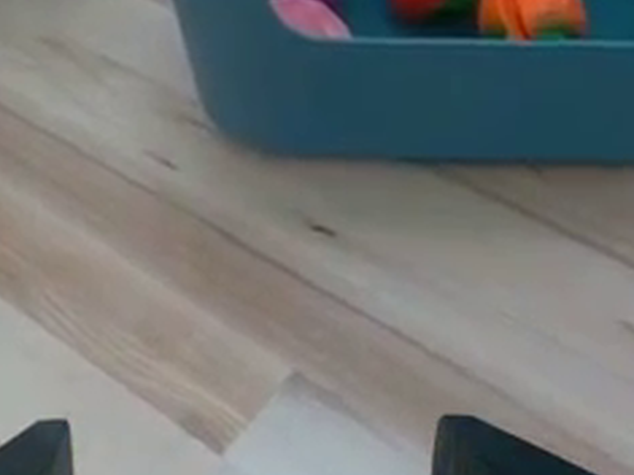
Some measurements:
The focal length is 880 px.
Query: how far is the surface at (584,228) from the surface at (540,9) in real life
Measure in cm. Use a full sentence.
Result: The surface at (584,228) lies at a distance from the surface at (540,9) of about 10.0 cm.
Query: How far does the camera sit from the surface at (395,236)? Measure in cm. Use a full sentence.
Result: The distance between the lens and the surface at (395,236) is 36.2 cm.
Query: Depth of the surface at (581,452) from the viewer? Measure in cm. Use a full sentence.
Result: The distance from the camera to the surface at (581,452) is 30.6 cm.
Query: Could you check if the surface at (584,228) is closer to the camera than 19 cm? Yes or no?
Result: No.
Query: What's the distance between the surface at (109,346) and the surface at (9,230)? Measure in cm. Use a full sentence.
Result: Taking depth into account, the surface at (109,346) and the surface at (9,230) are 7.5 cm apart.
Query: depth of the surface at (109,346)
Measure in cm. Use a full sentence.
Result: The surface at (109,346) appears at a camera distance of 32.2 cm.
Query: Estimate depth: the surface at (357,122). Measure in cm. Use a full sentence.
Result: The surface at (357,122) is at a depth of 35.2 cm.
